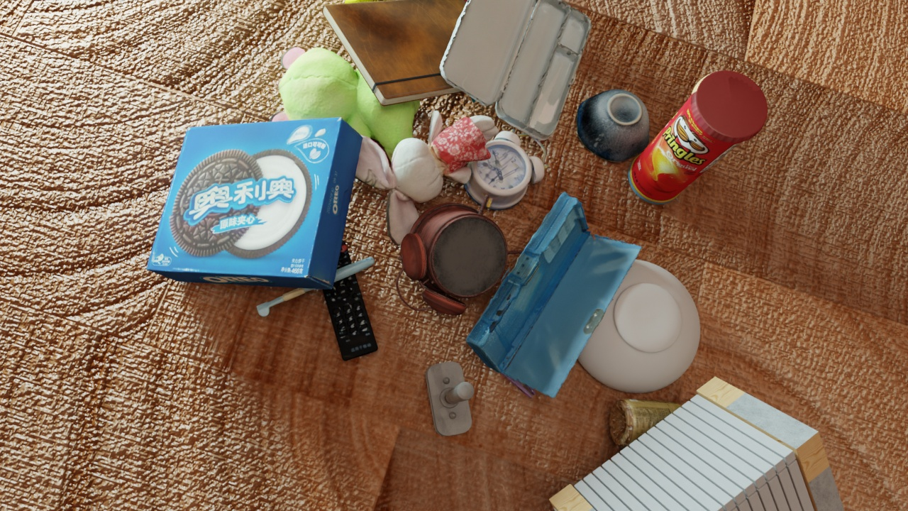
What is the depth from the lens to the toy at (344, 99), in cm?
85.9
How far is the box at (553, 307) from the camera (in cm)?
79.8
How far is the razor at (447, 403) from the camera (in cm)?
76.0
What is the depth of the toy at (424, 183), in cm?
82.2
